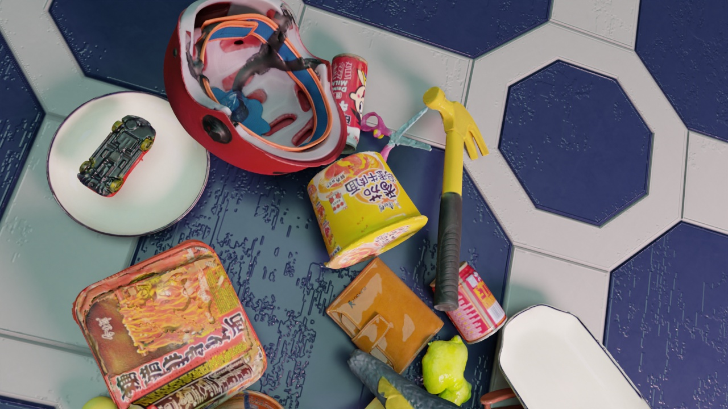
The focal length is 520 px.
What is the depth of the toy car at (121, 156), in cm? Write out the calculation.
Edges: (144, 118), (90, 189)
Physical size ≈ 10.8 cm
Size in pixels = sqrt((144 - 90)^2 + (189 - 118)^2) = 89 px
Distance from the camera = focal length * physical size / size in pixels = 520 * 10.8 / 89 = 63.1 cm
